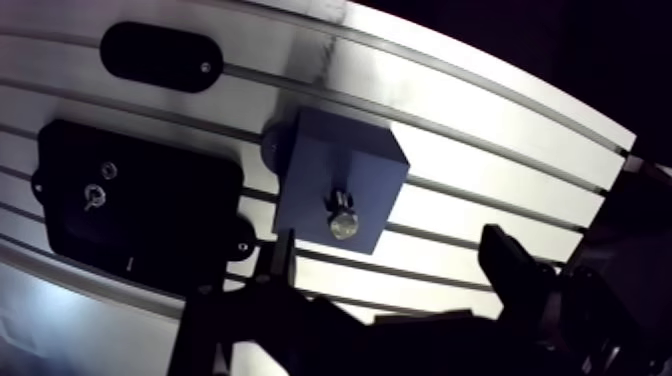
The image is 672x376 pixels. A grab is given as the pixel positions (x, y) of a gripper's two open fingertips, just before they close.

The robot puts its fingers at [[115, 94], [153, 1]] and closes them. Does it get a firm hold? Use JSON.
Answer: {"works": true}

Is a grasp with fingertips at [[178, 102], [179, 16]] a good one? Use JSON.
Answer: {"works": true}

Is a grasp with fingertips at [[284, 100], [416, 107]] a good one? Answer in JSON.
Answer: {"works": false, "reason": "slips"}

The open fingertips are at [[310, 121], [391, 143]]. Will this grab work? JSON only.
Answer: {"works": false, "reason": "too_narrow"}

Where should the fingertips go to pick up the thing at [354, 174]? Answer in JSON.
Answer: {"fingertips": [[282, 133], [410, 142]]}

